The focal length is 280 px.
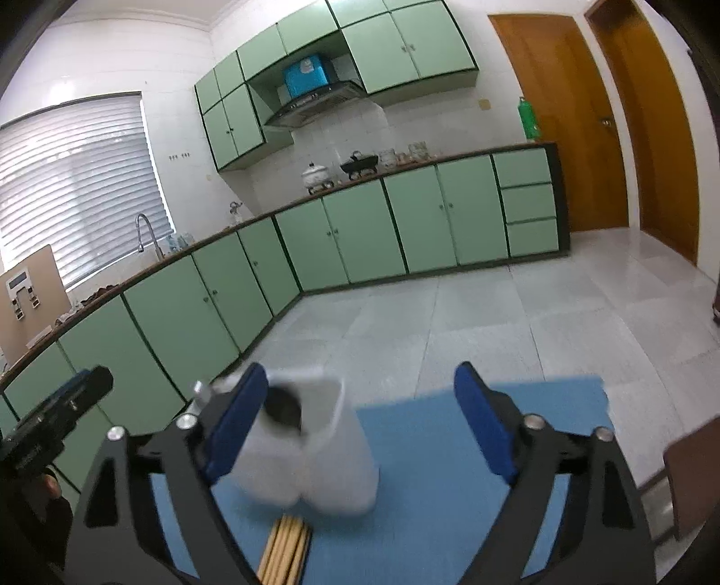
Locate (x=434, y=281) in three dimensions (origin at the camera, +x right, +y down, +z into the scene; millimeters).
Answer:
(495, -95, 1837)

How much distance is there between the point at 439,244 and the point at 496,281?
1.496 ft

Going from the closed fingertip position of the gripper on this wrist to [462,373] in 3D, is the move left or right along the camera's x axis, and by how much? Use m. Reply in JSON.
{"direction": "right", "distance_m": 0.041}

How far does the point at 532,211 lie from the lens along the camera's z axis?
1.446m

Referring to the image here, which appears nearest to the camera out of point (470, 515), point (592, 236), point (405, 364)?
point (470, 515)

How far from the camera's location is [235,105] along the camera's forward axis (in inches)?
70.13

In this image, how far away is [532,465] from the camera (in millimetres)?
52

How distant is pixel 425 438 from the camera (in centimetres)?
25.0

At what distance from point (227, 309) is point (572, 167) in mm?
2783

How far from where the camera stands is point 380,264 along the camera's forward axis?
1.989m

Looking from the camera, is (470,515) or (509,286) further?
(509,286)

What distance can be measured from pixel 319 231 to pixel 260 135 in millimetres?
980

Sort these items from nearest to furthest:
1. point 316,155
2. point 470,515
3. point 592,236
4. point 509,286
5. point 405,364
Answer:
1. point 470,515
2. point 405,364
3. point 509,286
4. point 592,236
5. point 316,155

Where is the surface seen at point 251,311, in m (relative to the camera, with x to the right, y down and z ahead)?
(-0.734, 0.108, 1.751)

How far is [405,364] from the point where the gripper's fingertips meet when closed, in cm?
107.8

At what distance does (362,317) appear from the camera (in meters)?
1.673

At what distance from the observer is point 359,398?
1059 millimetres

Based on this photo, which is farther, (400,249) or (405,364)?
(400,249)

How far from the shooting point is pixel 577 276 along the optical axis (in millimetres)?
1254

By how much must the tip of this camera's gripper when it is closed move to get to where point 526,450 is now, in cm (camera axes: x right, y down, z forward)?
(4.7, 0.9, -6.8)

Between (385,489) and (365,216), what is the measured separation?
5.875ft

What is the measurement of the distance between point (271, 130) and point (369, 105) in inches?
33.44

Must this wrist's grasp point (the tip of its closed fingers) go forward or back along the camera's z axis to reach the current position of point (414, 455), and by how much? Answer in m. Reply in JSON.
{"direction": "forward", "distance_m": 0.107}

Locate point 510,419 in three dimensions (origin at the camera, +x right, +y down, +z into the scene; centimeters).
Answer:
(4.8, 4.0, 7.3)

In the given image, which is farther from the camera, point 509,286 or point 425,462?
point 509,286

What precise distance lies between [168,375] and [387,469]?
140.1 cm

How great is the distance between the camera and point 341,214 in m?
1.897
